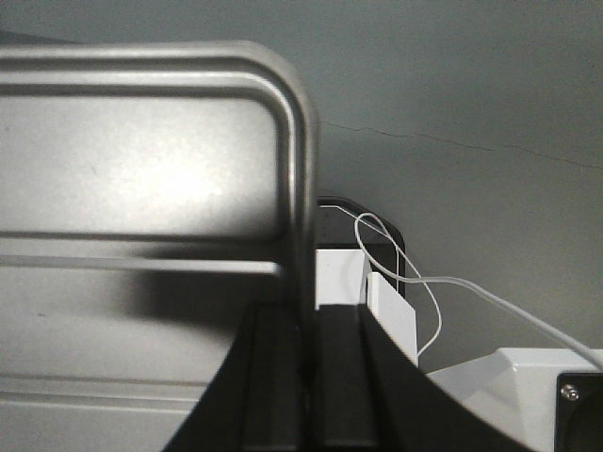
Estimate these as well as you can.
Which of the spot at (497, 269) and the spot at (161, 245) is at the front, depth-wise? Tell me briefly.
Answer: the spot at (161, 245)
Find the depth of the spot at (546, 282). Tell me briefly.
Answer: 42.4 inches or so.
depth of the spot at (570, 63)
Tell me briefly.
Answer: It's about 39.1 inches away.
